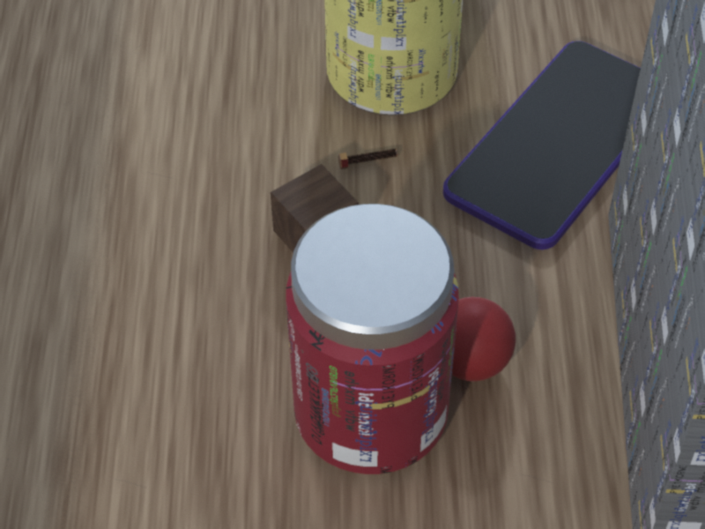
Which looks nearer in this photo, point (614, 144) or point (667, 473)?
point (667, 473)

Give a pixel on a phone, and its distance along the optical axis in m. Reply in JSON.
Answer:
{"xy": [550, 147], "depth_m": 0.757}

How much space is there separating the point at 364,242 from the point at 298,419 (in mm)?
107

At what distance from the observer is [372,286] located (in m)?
0.568

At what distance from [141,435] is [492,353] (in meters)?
0.168

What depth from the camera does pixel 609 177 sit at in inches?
29.62

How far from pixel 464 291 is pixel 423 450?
0.102 meters

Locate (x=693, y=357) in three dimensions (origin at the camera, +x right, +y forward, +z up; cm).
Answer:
(12.4, 51.4, -3.4)

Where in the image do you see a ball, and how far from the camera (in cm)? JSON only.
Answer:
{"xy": [482, 339], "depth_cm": 64.9}

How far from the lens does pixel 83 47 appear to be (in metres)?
0.817

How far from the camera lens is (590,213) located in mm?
740

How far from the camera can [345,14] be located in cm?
73.2

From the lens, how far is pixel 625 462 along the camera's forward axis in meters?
0.651

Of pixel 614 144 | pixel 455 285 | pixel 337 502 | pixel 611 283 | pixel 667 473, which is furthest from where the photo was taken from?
pixel 614 144

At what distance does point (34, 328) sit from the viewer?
0.698 meters

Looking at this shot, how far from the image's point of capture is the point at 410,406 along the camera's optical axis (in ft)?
1.972

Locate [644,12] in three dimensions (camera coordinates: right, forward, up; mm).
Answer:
(172, 831, 148)

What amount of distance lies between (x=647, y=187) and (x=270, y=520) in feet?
0.734

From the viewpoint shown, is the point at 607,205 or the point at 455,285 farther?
the point at 607,205
